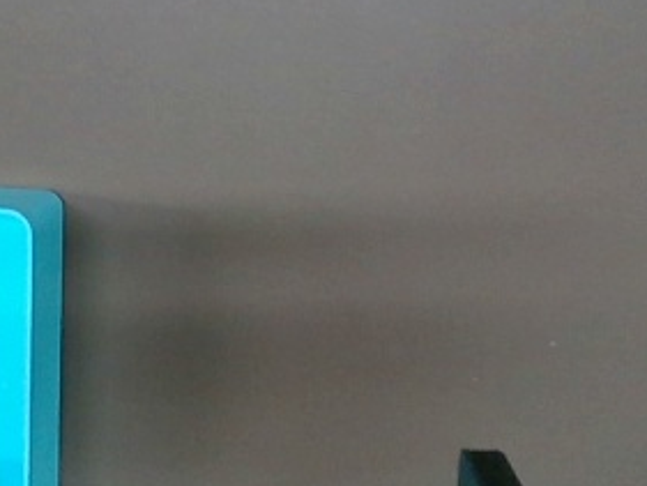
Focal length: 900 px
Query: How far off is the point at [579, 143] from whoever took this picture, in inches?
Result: Roughly 23.6 inches
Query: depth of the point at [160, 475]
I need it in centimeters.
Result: Roughly 65.2 centimeters
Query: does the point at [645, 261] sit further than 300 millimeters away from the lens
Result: Yep
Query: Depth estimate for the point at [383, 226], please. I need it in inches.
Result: Roughly 24.1 inches
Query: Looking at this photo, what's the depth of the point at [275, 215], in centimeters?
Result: Roughly 60.7 centimeters
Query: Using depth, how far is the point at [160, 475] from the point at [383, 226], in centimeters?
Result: Roughly 23.9 centimeters
